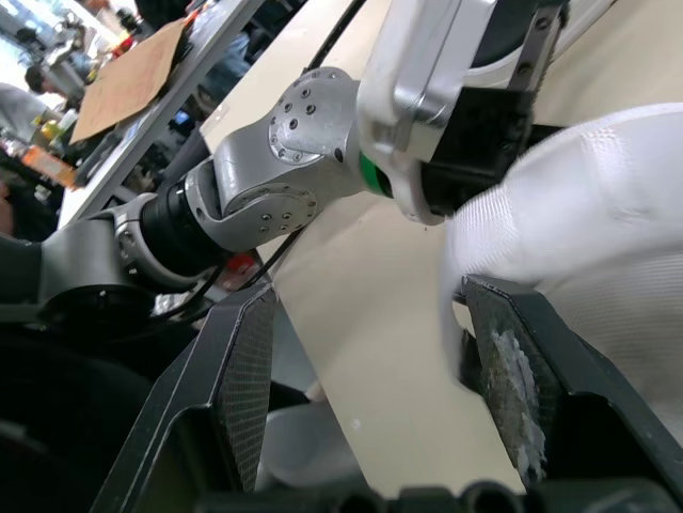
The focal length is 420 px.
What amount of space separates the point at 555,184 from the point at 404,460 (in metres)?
0.148

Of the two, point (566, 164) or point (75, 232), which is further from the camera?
point (75, 232)

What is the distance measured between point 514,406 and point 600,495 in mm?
21

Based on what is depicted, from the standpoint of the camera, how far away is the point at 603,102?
0.212 m

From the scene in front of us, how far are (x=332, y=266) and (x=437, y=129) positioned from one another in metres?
0.187

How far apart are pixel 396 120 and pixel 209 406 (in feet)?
0.299

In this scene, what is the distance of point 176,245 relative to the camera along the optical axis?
9.87 inches

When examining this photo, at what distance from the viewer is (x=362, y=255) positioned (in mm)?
279

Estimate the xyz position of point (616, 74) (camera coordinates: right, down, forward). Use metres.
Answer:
(0.141, -0.097, 0.213)

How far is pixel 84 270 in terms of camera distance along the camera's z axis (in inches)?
9.45

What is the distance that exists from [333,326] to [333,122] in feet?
0.417

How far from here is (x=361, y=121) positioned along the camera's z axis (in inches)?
5.09

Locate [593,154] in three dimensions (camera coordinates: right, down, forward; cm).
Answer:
(5.3, -2.2, 8.7)

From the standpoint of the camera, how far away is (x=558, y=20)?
0.140 meters

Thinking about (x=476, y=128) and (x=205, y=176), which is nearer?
(x=476, y=128)

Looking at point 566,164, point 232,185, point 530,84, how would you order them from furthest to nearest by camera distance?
point 232,185 → point 530,84 → point 566,164

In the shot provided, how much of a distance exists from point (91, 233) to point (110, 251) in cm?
1.7

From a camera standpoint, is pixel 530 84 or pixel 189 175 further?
pixel 189 175

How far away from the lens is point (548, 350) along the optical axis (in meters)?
0.065

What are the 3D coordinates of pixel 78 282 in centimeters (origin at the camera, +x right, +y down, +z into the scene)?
(-15.3, 1.3, 23.7)

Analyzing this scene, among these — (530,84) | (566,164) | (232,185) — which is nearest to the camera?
(566,164)

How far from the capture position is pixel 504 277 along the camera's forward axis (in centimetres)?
9.8

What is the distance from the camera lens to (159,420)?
0.060 metres
